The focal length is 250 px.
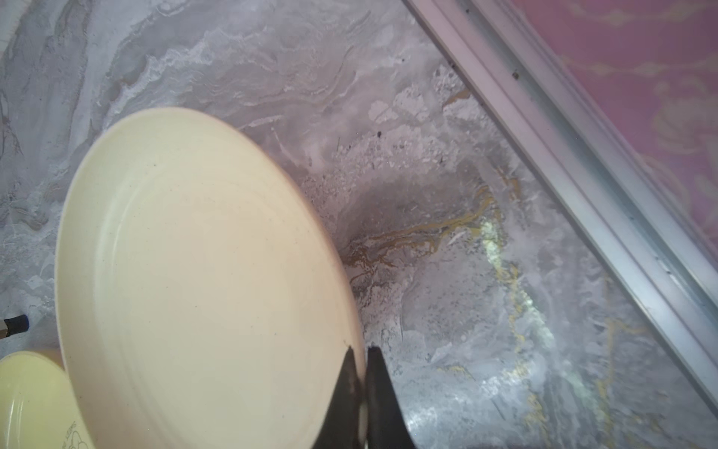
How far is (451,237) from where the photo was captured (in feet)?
0.441

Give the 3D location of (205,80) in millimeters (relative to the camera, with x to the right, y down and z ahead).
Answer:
(-111, -93, 180)

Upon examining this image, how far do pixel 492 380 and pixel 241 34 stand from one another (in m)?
0.248

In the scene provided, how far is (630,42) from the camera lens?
0.369ft

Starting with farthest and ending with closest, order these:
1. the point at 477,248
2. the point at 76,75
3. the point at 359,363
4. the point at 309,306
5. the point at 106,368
the point at 76,75 > the point at 106,368 > the point at 477,248 > the point at 309,306 > the point at 359,363

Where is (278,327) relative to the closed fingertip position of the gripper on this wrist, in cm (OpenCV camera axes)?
(-3.8, -0.2, 2.4)

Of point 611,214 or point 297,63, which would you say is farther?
point 297,63

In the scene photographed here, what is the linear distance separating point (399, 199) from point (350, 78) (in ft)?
0.240

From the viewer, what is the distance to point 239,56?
171 millimetres

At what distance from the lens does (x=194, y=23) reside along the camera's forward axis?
181 millimetres

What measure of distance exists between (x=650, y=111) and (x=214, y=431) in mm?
261

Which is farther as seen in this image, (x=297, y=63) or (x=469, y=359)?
(x=297, y=63)

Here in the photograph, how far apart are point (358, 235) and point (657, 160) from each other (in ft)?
0.476

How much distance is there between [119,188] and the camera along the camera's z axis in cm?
13.4

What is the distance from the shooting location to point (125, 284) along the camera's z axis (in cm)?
14.7

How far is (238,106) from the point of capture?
0.564 ft

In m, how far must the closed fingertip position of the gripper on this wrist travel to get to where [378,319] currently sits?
0.054

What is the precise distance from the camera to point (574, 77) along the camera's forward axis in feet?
0.408

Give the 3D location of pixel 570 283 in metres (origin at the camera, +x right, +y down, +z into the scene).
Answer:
(0.099, 0.029, 0.120)

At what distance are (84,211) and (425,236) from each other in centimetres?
18.7

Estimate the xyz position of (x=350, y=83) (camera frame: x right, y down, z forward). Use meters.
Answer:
(-0.006, -0.074, 0.148)

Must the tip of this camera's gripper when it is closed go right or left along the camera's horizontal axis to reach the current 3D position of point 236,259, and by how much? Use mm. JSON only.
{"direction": "left", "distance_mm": 59}

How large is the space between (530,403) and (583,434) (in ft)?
0.078

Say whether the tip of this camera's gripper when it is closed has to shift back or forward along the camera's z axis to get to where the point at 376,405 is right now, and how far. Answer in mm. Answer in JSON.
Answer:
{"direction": "back", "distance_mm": 31}

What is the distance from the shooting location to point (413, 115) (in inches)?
5.45

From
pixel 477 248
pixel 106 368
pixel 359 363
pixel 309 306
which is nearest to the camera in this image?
pixel 359 363

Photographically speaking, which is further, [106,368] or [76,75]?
[76,75]
